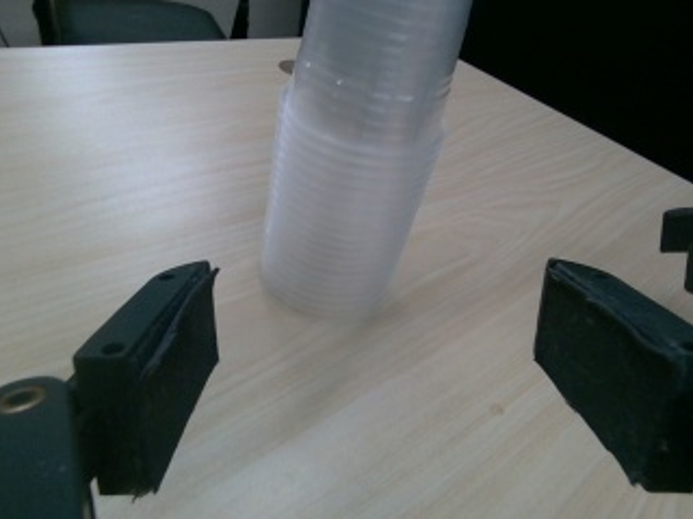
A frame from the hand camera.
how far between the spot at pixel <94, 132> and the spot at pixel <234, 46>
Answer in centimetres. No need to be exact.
23 centimetres

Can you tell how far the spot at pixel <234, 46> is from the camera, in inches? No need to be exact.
19 inches

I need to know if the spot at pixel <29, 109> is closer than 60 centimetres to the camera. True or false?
true

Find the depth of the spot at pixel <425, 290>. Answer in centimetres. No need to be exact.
27 centimetres

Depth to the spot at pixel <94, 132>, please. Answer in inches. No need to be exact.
12 inches

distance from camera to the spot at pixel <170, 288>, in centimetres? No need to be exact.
8 centimetres

